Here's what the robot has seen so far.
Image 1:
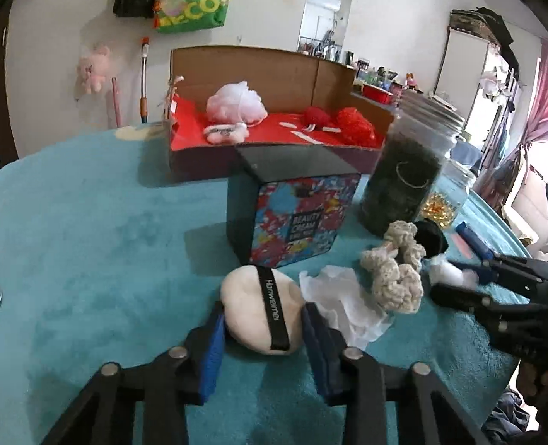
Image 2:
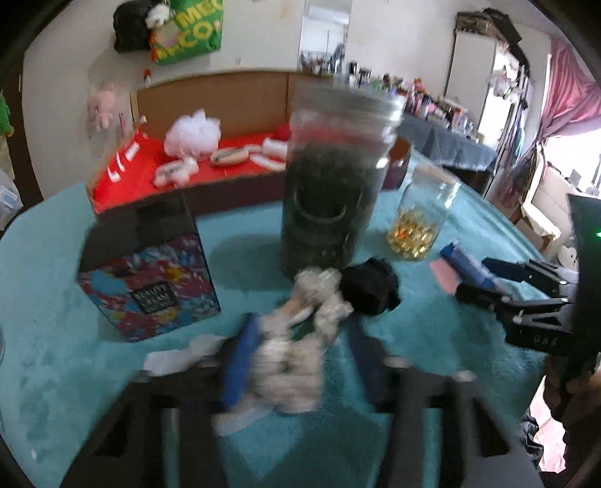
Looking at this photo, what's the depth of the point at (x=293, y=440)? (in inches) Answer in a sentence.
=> The picture puts the point at (x=293, y=440) at a depth of 3.5 inches.
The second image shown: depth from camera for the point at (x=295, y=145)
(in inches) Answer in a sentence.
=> The camera is separated from the point at (x=295, y=145) by 4.2 inches.
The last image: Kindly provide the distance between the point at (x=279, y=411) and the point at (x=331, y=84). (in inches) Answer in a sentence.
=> The Euclidean distance from the point at (x=279, y=411) to the point at (x=331, y=84) measures 6.2 inches.
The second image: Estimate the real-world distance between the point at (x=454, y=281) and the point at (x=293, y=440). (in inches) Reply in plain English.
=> Straight-line distance, the point at (x=454, y=281) to the point at (x=293, y=440): 7.2 inches.
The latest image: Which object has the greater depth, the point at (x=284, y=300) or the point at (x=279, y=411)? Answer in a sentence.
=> For the point at (x=284, y=300) versus the point at (x=279, y=411), the deeper object is the point at (x=284, y=300).
